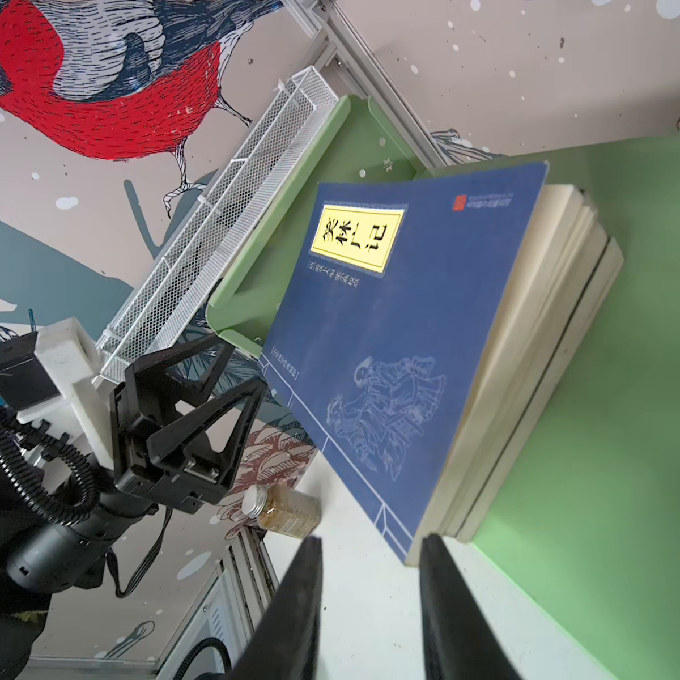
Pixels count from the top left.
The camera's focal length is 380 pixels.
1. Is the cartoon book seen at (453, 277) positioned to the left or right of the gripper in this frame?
Right.
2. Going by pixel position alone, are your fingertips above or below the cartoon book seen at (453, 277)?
Below.
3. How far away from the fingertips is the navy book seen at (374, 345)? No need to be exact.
10 cm.
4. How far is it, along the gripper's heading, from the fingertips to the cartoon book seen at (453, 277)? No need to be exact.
8 cm.
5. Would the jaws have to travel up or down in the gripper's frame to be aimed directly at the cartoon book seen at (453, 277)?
Up.
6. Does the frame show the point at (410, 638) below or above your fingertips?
Below.
